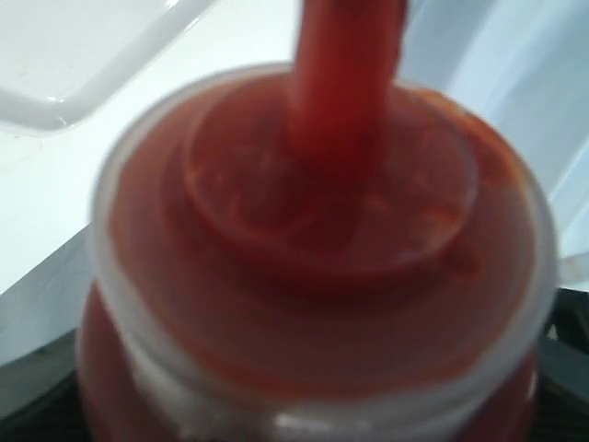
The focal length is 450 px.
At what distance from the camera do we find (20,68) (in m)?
0.213

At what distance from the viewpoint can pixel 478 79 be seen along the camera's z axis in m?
0.760

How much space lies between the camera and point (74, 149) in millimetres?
315

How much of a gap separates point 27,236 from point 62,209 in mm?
35

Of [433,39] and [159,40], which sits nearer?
[159,40]

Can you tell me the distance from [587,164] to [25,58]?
84.2cm

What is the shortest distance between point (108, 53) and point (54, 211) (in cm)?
18.9

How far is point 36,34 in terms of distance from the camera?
20.2 cm

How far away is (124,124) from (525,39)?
707 mm

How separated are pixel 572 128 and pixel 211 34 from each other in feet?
2.305

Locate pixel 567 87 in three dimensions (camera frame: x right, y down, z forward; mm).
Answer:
(465, -195, 779)

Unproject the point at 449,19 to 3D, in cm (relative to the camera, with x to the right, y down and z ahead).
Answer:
(25.2, -29.5, 73.9)

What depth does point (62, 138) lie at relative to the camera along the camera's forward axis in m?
0.292

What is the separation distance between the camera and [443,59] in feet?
2.459

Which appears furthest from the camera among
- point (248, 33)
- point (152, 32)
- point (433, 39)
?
point (433, 39)

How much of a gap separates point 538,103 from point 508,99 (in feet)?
0.176

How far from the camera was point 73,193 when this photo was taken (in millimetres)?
380

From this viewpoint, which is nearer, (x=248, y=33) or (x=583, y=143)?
(x=248, y=33)

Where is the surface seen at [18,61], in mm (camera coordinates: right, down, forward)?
(-125, -64, 208)

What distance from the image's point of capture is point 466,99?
0.764 m

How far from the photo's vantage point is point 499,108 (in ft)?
2.533

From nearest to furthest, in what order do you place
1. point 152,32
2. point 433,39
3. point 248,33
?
point 152,32 < point 248,33 < point 433,39

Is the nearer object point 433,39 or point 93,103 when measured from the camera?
point 93,103
